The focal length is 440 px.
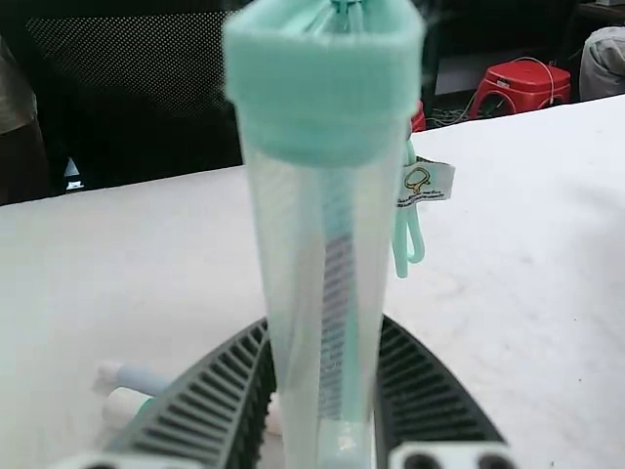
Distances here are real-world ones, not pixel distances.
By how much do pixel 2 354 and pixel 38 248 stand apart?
118 millimetres

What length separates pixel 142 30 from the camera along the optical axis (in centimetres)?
49.1

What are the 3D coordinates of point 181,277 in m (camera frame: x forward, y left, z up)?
(0.340, 0.101, -0.032)

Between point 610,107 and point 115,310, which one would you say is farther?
point 610,107

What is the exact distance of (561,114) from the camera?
54.7 centimetres

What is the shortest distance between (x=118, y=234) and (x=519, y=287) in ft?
1.081

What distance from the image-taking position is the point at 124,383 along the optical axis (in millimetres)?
264

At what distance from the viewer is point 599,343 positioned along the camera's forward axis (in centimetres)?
27.3

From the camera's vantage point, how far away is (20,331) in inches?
11.99

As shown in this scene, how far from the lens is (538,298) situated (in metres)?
0.305

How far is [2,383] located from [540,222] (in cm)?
40.9

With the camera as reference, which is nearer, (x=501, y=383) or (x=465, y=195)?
(x=501, y=383)

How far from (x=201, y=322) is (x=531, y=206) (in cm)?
29.7

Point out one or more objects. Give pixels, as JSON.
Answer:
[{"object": "printed label", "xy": [429, 180]}, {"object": "red stool", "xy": [522, 82]}, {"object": "pouch", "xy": [327, 195]}]

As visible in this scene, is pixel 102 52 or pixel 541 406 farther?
pixel 102 52

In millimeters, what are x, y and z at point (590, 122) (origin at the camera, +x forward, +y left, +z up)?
(524, -329, 134)

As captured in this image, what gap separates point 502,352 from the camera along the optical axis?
27.1 centimetres

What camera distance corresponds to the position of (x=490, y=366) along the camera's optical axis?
0.263 metres
